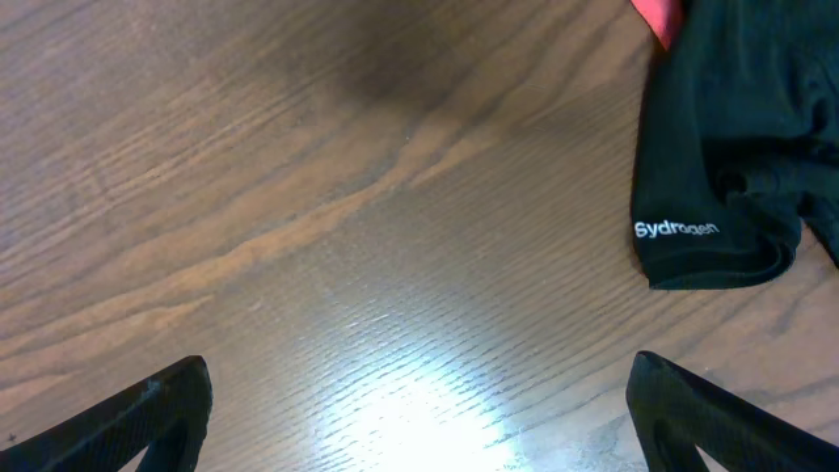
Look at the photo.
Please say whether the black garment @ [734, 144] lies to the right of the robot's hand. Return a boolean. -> True
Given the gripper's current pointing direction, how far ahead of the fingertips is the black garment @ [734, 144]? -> Around 16.8 centimetres forward.
